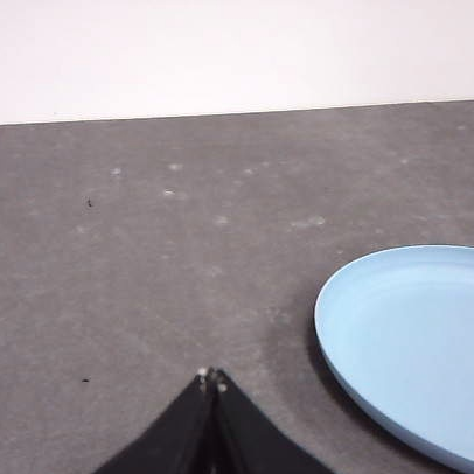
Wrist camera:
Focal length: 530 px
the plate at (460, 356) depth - 30.9 cm
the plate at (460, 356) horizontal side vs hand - right
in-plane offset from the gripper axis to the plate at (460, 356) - 14.4 cm to the right, then 7.8 cm down
